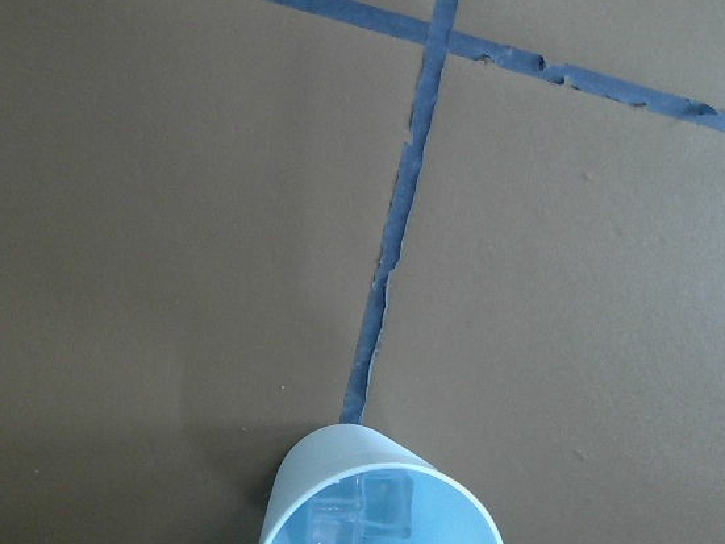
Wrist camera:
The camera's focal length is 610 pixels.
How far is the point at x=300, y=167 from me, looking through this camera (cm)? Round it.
Looks like 25 centimeters.

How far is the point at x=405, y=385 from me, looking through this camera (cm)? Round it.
Looks like 26 centimeters.

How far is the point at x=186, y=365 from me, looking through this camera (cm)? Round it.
Looks like 25 centimeters.

